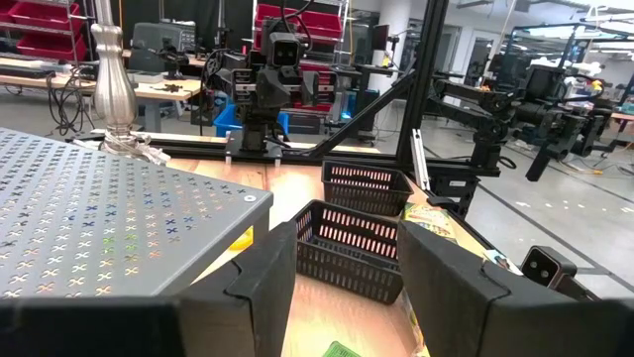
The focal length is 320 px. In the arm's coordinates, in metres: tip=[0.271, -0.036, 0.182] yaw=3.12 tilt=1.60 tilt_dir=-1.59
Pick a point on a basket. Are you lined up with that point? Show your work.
Basket: at (347, 239)
Going straight down, the gripper lands: below the image
Gap right in the image ~ 0.040 m
Gap up in the image ~ 0.304 m
Image right, in the arm's axes = (cos(yaw), sin(yaw)) = (cos(3.12), sin(3.12)) = (-1.000, 0.022)
Image up, in the arm's axes = (-sin(yaw), cos(yaw)) = (-0.022, -1.000)
Move = gap right * image right + gap up * image up = 0.040 * (-1.000, 0.022) + 0.304 * (-0.022, -1.000) = (-0.047, -0.303) m
Goal = tip + move = (0.271, -0.036) + (-0.047, -0.303) = (0.224, -0.339) m
Length of the move = sqrt((-0.047)**2 + (-0.303)**2) = 0.307 m
Lined up (within 0.02 m)? 0.307 >= 0.02, so no
